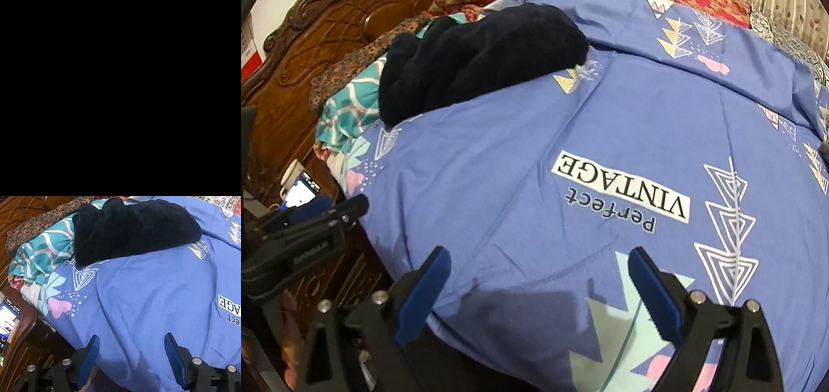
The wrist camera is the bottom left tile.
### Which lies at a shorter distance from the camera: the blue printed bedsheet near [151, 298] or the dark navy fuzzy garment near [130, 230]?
The blue printed bedsheet.

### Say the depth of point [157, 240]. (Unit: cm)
38.6 cm.

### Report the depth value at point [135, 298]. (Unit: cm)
28.1 cm.

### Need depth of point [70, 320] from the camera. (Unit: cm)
27.1 cm.

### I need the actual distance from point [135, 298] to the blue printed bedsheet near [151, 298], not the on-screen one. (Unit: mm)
35 mm.

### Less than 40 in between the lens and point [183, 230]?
Yes.

